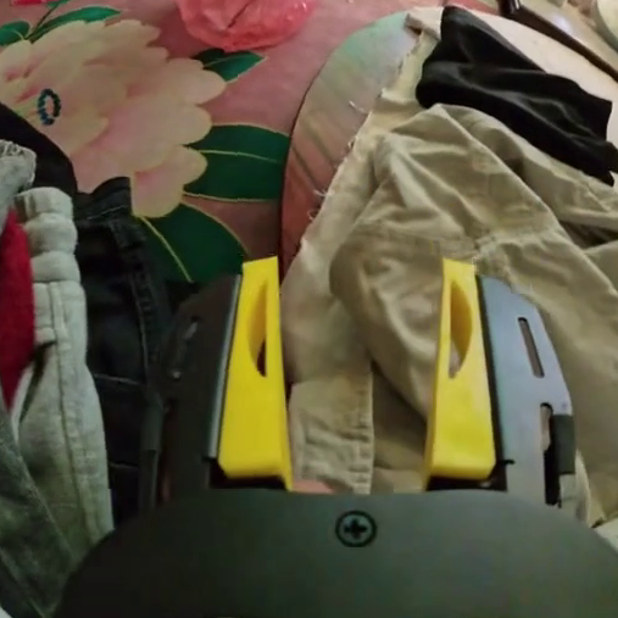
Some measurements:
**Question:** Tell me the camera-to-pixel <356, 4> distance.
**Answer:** 0.628 m

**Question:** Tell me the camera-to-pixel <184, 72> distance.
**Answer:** 0.479 m

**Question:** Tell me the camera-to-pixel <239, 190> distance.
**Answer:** 0.403 m

